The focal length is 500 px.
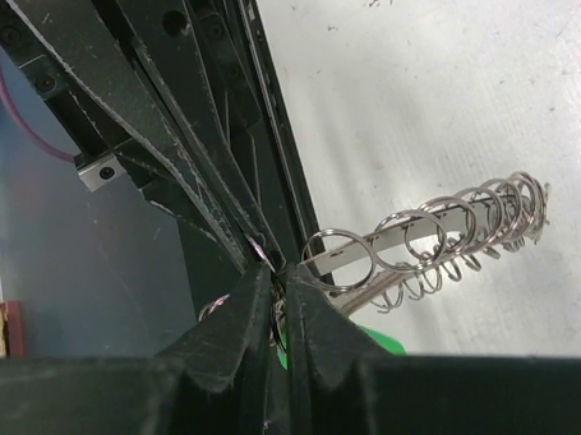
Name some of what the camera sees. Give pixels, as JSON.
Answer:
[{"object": "green-headed key", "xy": [390, 348]}]

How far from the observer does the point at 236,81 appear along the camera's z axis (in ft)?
0.648

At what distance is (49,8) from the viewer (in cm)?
14.0

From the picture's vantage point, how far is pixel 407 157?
1.270ft

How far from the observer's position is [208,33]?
7.16 inches

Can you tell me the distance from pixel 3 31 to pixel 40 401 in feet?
0.518

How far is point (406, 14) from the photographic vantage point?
0.399m

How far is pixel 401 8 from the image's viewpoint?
403 millimetres

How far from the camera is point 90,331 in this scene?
59.2 cm

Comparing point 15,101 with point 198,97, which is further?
point 15,101

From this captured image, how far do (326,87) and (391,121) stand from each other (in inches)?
2.86

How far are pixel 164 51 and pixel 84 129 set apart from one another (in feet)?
0.212

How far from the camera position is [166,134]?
148 mm

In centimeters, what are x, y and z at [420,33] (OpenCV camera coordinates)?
(10.2, -14.4, 39.1)

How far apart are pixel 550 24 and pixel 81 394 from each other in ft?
1.270

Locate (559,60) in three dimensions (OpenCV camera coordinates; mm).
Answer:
(180, -105, 332)

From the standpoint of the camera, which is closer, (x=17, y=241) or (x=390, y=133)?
(x=390, y=133)

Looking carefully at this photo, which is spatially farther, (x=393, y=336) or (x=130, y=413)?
(x=393, y=336)
